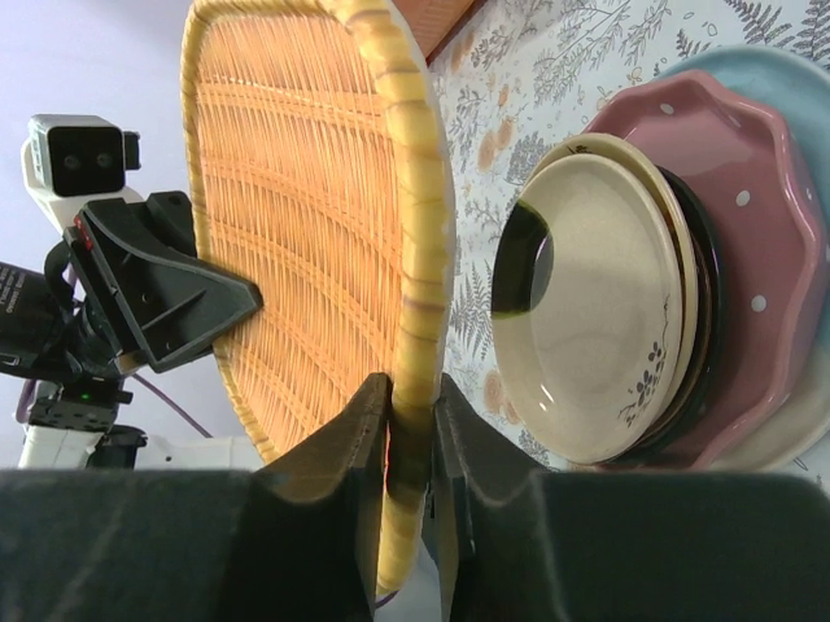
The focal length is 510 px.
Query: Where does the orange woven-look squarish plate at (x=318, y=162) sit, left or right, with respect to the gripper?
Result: Left
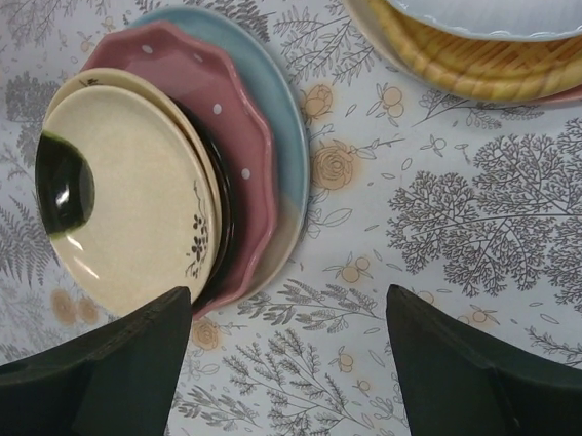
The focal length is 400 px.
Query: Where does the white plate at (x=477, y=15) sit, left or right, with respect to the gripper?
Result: Right
